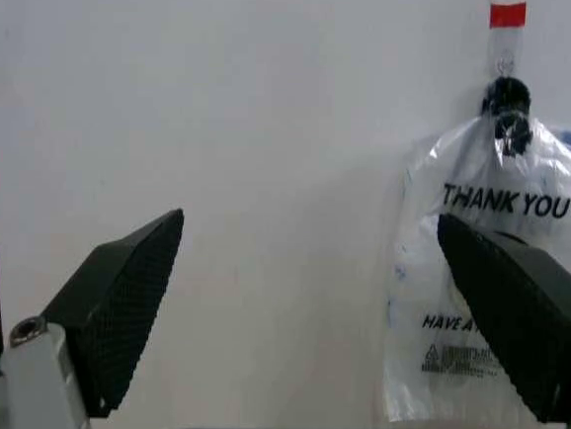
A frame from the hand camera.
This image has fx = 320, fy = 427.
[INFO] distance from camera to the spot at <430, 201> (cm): 46
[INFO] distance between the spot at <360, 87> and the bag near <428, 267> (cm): 22
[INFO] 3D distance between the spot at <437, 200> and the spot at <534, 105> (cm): 19
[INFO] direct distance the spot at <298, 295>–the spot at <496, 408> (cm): 35
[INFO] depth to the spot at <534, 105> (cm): 48
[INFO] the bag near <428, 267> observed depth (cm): 45
